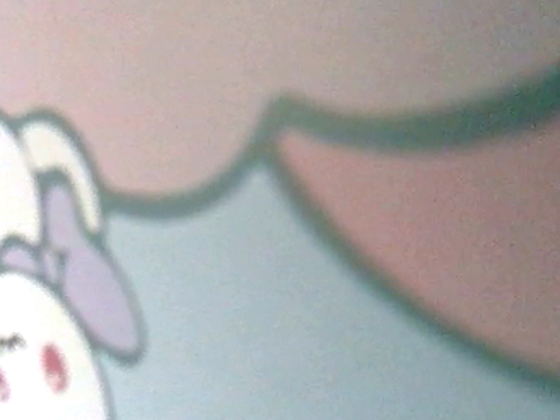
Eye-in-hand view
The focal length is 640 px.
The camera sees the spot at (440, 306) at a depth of 4.4cm.
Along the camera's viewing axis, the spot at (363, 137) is 4.3cm out.
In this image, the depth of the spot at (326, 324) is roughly 4.7cm.
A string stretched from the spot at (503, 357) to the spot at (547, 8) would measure 2.1cm.
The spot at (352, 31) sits 4.2cm from the camera.
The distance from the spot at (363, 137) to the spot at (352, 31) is 0.7cm.
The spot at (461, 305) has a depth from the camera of 4.3cm.
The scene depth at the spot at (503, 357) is 4.3cm.
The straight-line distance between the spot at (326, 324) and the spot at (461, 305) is 0.9cm.
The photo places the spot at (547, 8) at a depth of 3.8cm.
